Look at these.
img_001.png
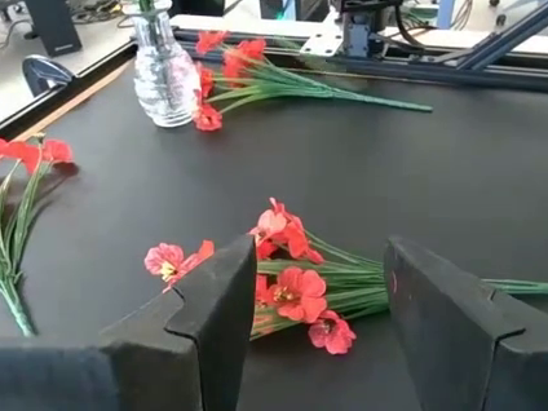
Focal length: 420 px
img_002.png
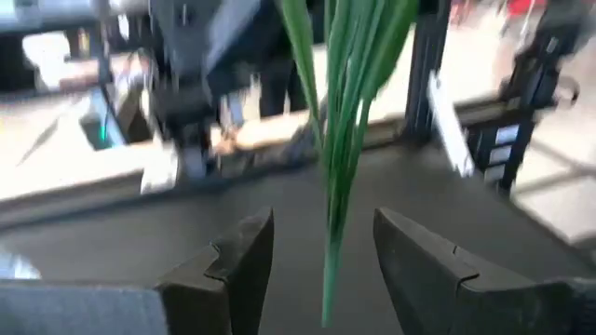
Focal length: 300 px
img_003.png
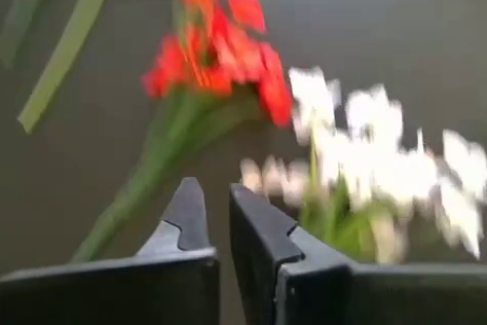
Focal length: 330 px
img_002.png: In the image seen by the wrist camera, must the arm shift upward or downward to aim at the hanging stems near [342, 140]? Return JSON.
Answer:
{"value": "up"}
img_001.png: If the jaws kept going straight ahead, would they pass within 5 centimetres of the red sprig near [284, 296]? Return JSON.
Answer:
{"value": false}
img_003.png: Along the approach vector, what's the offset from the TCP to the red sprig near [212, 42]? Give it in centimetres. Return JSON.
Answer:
{"value_cm": 17}
